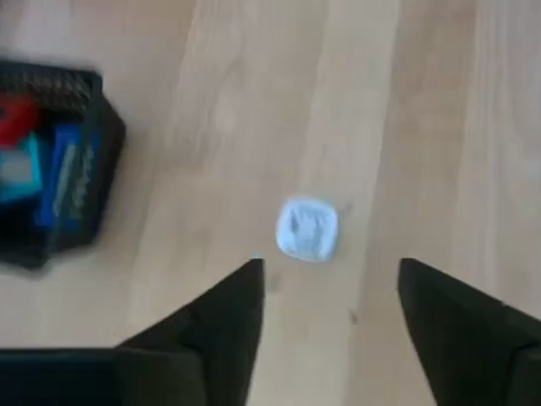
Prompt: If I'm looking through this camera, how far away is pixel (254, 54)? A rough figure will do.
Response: approximately 24 cm

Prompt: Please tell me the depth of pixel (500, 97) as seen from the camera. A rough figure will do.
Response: approximately 21 cm

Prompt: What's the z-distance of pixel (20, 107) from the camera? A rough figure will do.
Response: approximately 24 cm

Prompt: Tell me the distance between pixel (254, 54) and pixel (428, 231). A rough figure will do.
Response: approximately 16 cm

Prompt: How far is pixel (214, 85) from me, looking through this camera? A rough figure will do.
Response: approximately 25 cm

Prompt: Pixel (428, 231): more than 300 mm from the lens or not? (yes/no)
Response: no

